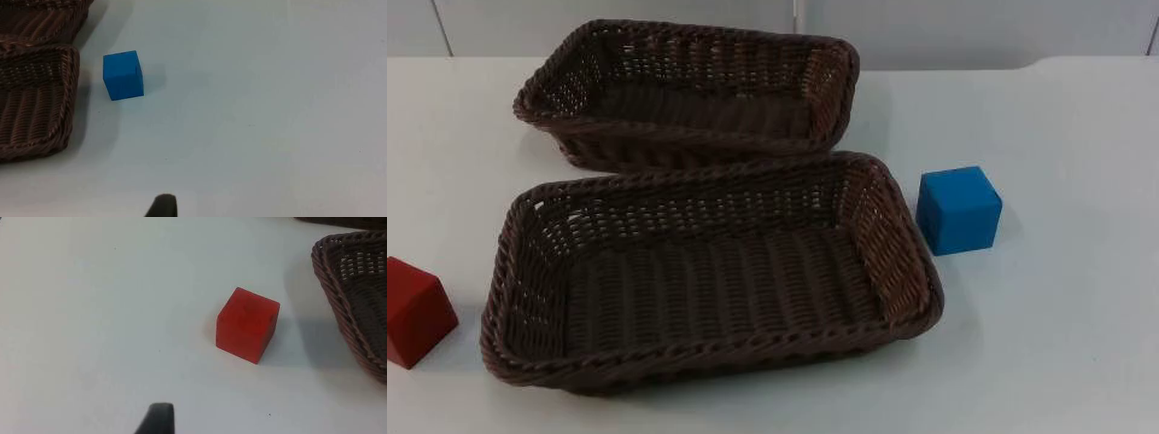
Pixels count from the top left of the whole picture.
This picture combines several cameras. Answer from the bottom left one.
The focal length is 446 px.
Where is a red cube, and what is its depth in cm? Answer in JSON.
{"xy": [248, 325], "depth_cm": 43.4}
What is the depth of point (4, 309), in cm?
51.5
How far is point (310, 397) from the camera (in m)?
0.435
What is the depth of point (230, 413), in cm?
42.5
